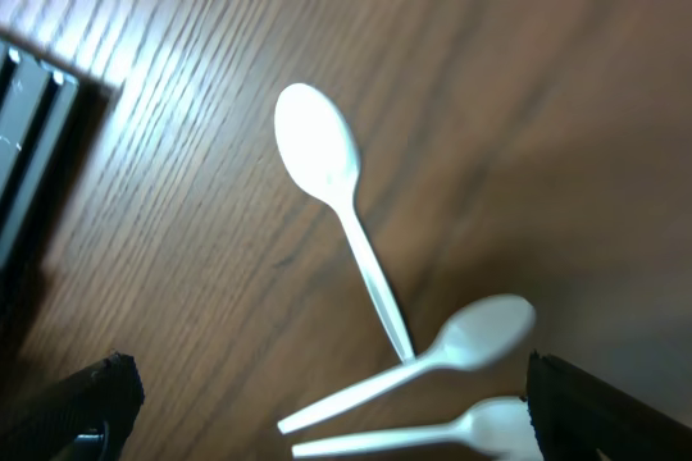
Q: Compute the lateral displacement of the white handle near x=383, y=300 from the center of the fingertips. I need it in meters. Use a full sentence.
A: To line the gripper up with the white handle near x=383, y=300, it needs to move 0.032 meters right.
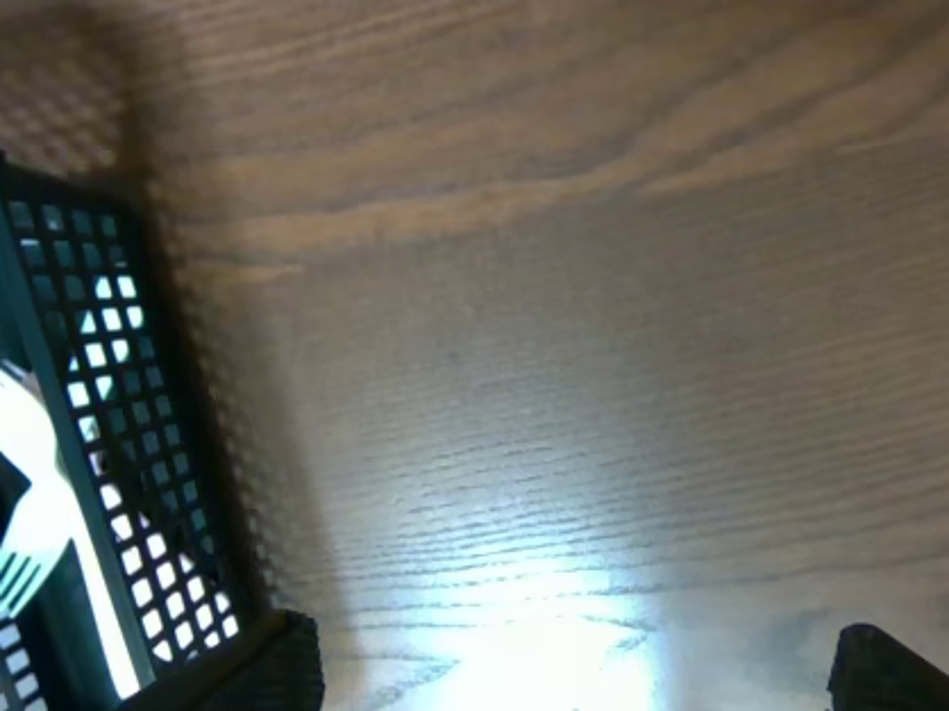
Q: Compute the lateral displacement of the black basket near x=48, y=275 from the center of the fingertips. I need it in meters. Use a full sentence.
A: To line the gripper up with the black basket near x=48, y=275, it needs to move 0.178 meters left.
